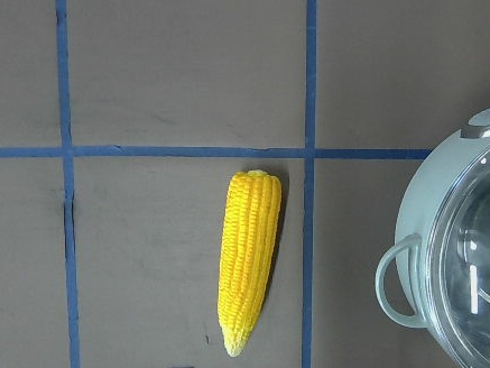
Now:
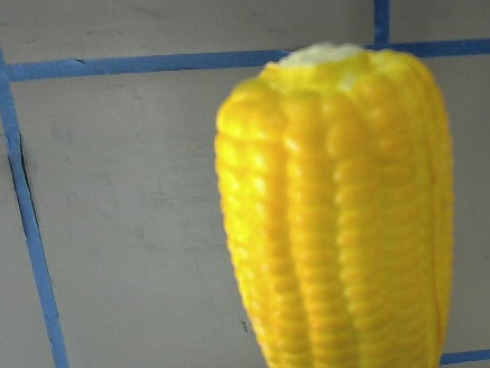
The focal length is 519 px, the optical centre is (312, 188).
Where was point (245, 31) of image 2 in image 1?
[222, 135]
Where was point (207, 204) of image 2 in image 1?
[189, 246]
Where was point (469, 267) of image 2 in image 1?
[371, 308]
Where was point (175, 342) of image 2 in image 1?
[156, 347]
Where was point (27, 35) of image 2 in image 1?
[88, 129]
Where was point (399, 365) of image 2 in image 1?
moved
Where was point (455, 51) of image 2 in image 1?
[359, 155]
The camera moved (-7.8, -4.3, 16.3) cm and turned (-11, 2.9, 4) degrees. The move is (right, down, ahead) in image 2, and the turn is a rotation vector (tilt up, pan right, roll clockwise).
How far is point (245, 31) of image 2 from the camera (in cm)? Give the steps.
In image 1: (222, 135)
Lens distortion: small
Corrected for the turn = (222, 135) rotated by (11, -2.9, -4) degrees = (183, 38)
Disparity in x = 183 - 245 = -62 px
Pixels from centre = 183 - 312 = -129 px
Depth = (focal length * move right - pixels from centre * move ahead) / disparity = (519 * (-7.8) - (-129) * 16.3) / (-62) = (-4048.2 - (-2102.7)) / (-62) = -1945.5 / (-62) = 31.4 cm
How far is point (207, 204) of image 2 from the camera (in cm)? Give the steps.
In image 1: (189, 246)
Lens distortion: small
Corrected for the turn = (189, 246) rotated by (11, -2.9, -4) degrees = (162, 156)
Disparity in y = 156 - 204 = -48 px
Pixels from centre = 156 - 188 = -32 px
Depth = (focal length * move down - pixels from centre * move ahead) / disparity = (519 * (-4.3) - (-32) * 16.3) / (-48) = (-2231.7 - (-521.6)) / (-48) = -1710.1 / (-48) = 35.6 cm
